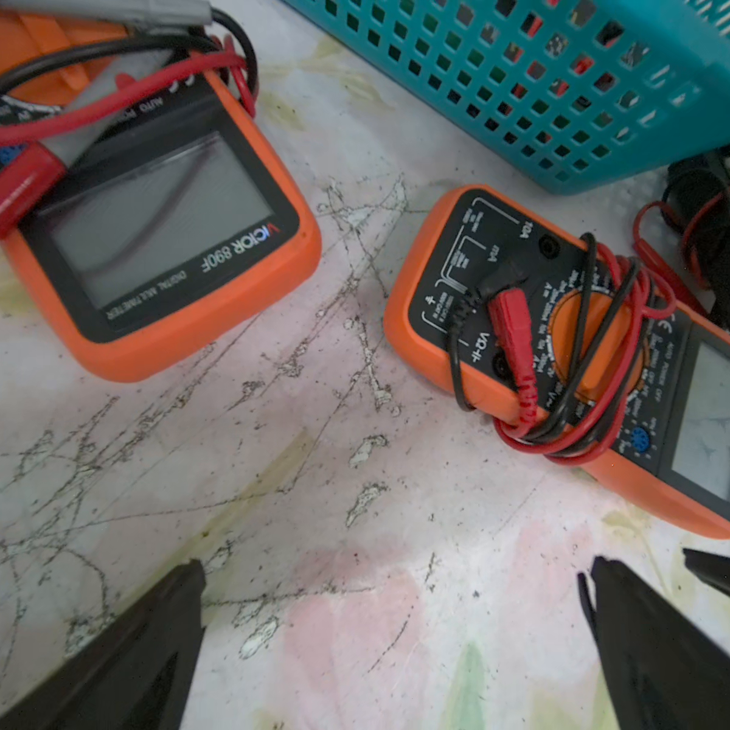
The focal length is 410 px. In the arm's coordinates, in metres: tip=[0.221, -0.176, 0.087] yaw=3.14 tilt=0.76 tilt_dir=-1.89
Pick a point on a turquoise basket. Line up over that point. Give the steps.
Turquoise basket: at (595, 89)
Going straight down, the gripper lands at: (348, 535)
Error right in the picture ≈ 0.074 m
Error up in the picture ≈ 0.147 m
Picture right, in the arm's axes = (cos(yaw), sin(yaw)) = (cos(3.14), sin(3.14)) = (-1.000, 0.002)
Picture up, in the arm's axes = (-sin(yaw), cos(yaw)) = (-0.002, -1.000)
Move = error right × picture right + error up × picture up = 0.074 × (-1.000, 0.002) + 0.147 × (-0.002, -1.000) = (-0.074, -0.147) m
Goal = tip + move = (0.221, -0.176) + (-0.074, -0.147) = (0.147, -0.323) m
Length of the move = √((-0.074)² + (-0.147)²) = 0.165 m
Already lined up (within 0.02 m)? 0.165 ≥ 0.02, so no
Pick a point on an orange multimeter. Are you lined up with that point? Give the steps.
Orange multimeter: at (684, 462)
Going straight down, the gripper lands at: (348, 535)
Error right in the picture ≈ 0.128 m
Error up in the picture ≈ 0.025 m
Picture right, in the arm's axes = (cos(yaw), sin(yaw)) = (cos(3.14), sin(3.14)) = (-1.000, 0.002)
Picture up, in the arm's axes = (-sin(yaw), cos(yaw)) = (-0.002, -1.000)
Move = error right × picture right + error up × picture up = 0.128 × (-1.000, 0.002) + 0.025 × (-0.002, -1.000) = (-0.128, -0.025) m
Goal = tip + move = (0.221, -0.176) + (-0.128, -0.025) = (0.093, -0.201) m
Length of the move = √((-0.128)² + (-0.025)²) = 0.130 m
Lined up (within 0.02 m)? 0.130 ≥ 0.02, so no
